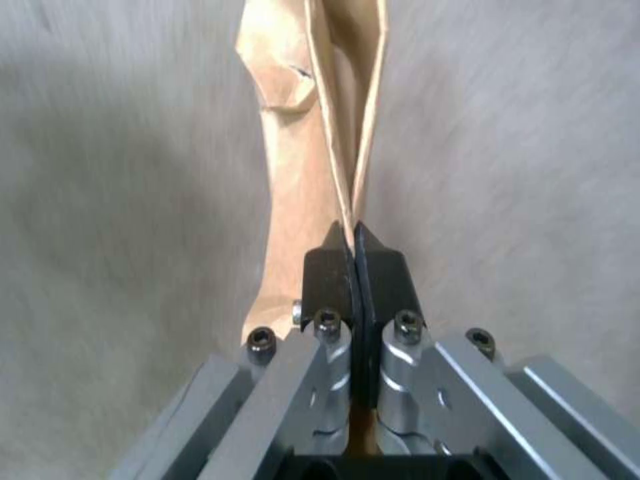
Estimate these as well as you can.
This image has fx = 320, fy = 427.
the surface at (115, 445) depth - 10.2 inches
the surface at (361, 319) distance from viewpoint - 4.1 inches
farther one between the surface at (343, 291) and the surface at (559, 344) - The surface at (559, 344)
